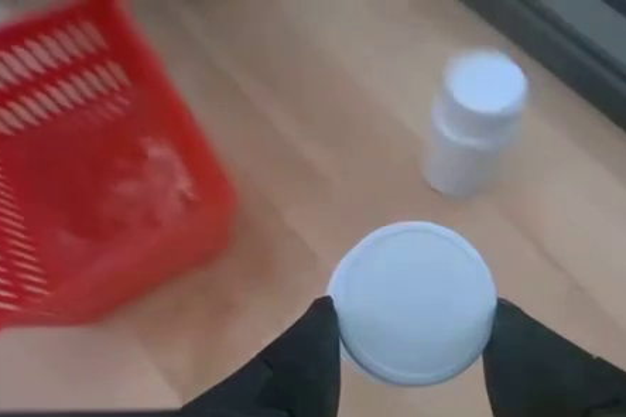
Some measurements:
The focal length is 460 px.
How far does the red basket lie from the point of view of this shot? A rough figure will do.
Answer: 0.26 metres or so.
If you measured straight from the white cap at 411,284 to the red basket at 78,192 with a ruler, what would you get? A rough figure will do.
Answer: approx 0.24 metres
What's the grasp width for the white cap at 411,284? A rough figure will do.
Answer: 0.03 metres
